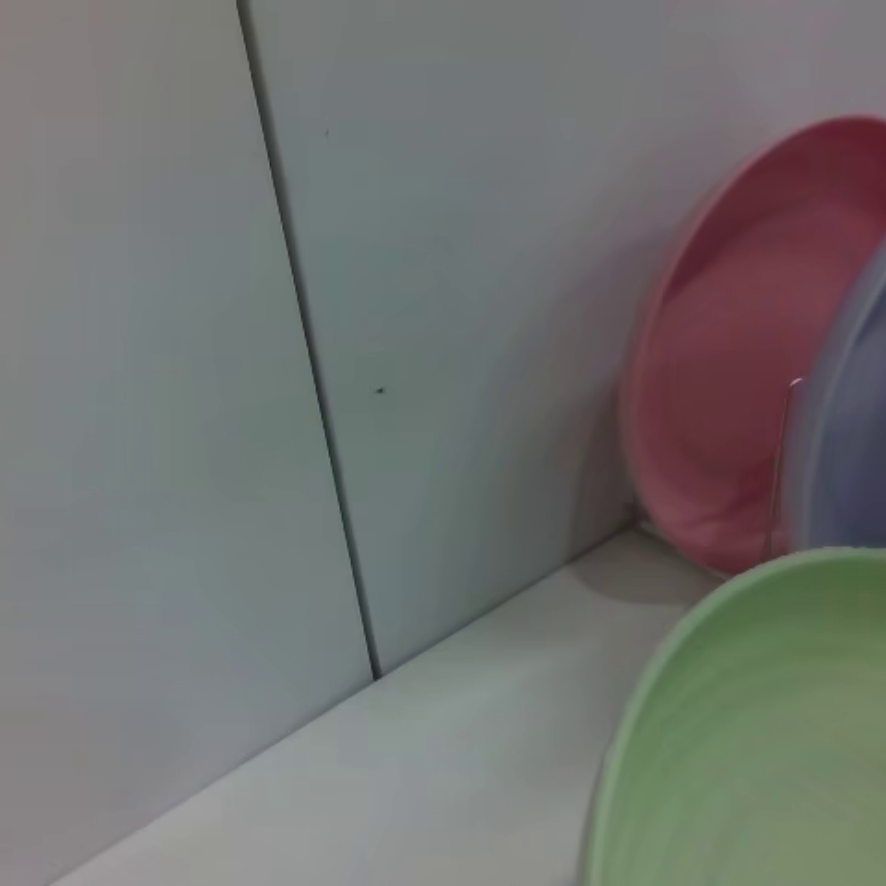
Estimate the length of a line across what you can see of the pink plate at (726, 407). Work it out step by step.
True span ≈ 18.1 cm
Opposite edges: (672, 545), (821, 122)
Span in the image = √((821 − 672)² + (545 − 122)²) = 448 px
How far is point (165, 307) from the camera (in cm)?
37.5
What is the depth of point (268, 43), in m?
0.359
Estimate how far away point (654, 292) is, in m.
0.436
